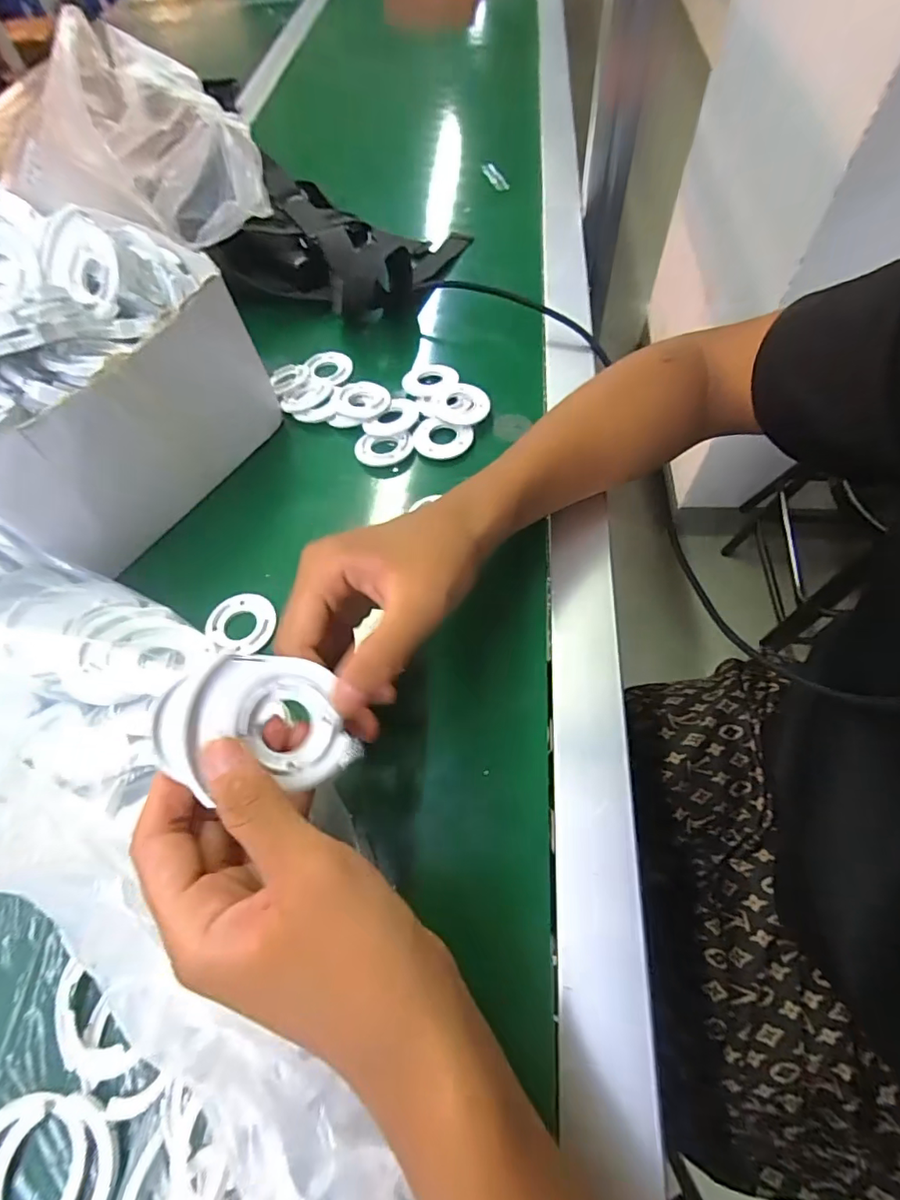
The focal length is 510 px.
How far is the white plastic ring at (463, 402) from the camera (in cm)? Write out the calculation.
Endpoints: (427, 405), (491, 405)
Real size ~ 4.8 cm
Apparent size = 491 - 427 = 64 px
Depth = focal length * real size / apparent size = 510 * 4.8 / 64 = 38.2 cm
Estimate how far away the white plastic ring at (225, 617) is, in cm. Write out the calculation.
Endpoints: (205, 623), (276, 623)
Real size ~ 4.4 cm
Apparent size = 276 - 205 = 71 px
Depth = focal length * real size / apparent size = 510 * 4.4 / 71 = 31.6 cm
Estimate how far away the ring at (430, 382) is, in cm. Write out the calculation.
Endpoints: (403, 389), (457, 372)
Real size ~ 4.5 cm
Apparent size = sqrt((457 - 403)**2 + (389 - 372)**2) = 57 px
Depth = focal length * real size / apparent size = 510 * 4.5 / 57 = 40.3 cm
